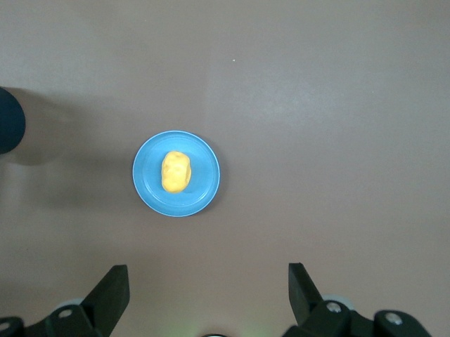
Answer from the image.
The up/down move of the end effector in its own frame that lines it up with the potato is 4 mm up.
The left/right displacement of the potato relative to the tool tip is 93 mm left.
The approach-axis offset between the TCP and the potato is 429 mm.
